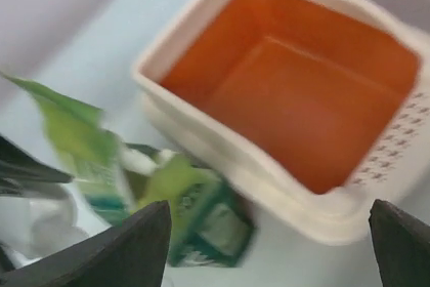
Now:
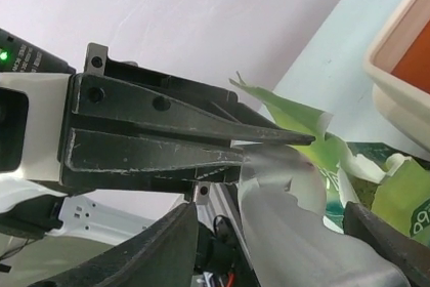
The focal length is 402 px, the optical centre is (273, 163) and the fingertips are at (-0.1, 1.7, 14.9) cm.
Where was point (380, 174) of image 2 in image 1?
[152, 167]
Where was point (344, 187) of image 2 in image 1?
[118, 179]
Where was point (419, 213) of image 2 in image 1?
[184, 198]
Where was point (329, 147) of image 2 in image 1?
[105, 141]
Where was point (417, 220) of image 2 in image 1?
[182, 204]
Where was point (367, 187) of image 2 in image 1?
[139, 179]
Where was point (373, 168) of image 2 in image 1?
[146, 161]
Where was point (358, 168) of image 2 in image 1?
[132, 162]
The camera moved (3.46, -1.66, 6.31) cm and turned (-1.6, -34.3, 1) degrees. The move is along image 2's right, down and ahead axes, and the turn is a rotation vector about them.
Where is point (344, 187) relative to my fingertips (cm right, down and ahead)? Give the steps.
Same point in image 1: (118, 179)
Lens distortion: small, but there's too little parallax to triangulate reliably
Depth by eye ≈ 34.2 cm
Right of the camera = (x - centre x) × depth / focal length = (344 - 273) × 34.2 / 402 = 6.0 cm
Down from the camera = (y - centre y) × depth / focal length = (187 - 163) × 34.2 / 402 = 2.0 cm
From the fingertips = (right, down, depth) - fingertips = (6.0, 2.0, 34.2) - (-0.1, 1.7, 14.9) = (6.1, 0.3, 19.3) cm
Would the fingertips close on that exact spot? no
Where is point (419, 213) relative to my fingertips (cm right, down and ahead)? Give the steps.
Same point in image 1: (184, 198)
Lens distortion: small
With the camera's turn undone = (184, 198) rotated by (1.6, 34.3, -1) degrees = (434, 187)
Parallax in y = 187 - 213 = -26 px
Pixels from centre = 187 - 163 = 24 px
Depth = (focal length × move down - pixels from centre × move ahead) / parallax = (402 × (-1.66) - 24 × 6.31) / (-26) = (-667.32 - 151.44) / (-26) = -818.76 / (-26) = 31.5 cm
Right of the camera = (x - centre x) × depth / focal length = (419 - 273) × 31.5 / 402 = 11.4 cm
Down from the camera = (y - centre y) × depth / focal length = (213 - 163) × 31.5 / 402 = 3.9 cm
From the fingertips = (right, down, depth) - fingertips = (11.4, 3.9, 31.5) - (-0.1, 1.7, 14.9) = (11.5, 2.2, 16.6) cm
Would the fingertips close on that exact spot? no
